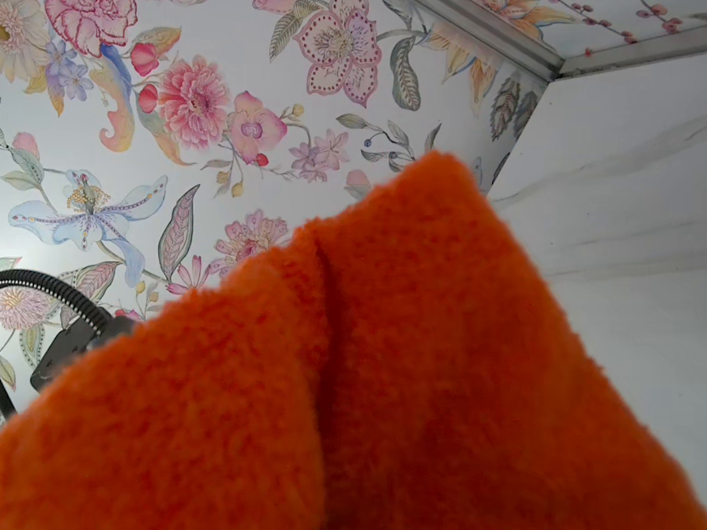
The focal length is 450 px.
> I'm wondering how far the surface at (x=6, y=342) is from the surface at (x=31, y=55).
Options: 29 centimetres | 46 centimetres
46 centimetres
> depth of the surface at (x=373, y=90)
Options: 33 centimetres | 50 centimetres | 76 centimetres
76 centimetres
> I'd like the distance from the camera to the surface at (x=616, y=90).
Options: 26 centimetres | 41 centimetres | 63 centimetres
63 centimetres
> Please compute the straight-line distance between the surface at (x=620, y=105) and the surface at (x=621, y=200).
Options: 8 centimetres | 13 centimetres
13 centimetres
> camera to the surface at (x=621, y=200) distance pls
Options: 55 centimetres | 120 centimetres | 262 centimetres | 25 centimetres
55 centimetres
